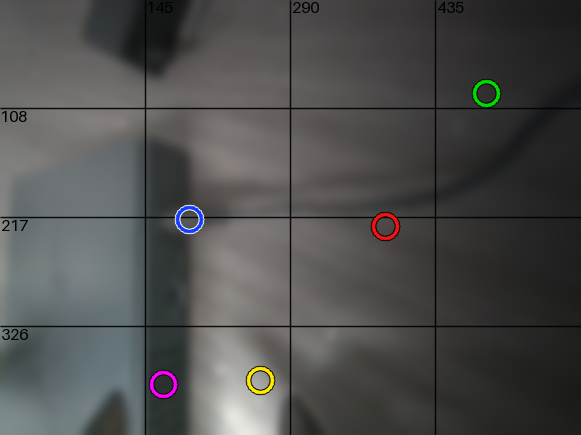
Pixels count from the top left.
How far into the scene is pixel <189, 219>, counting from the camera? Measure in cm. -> 11.5 cm
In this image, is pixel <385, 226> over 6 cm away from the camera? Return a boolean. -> true
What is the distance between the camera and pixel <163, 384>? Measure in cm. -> 11.1 cm
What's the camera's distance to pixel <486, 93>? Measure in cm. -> 10.2 cm
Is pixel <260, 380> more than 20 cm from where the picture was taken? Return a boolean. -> false
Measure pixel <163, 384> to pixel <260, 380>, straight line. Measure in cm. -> 3.3 cm
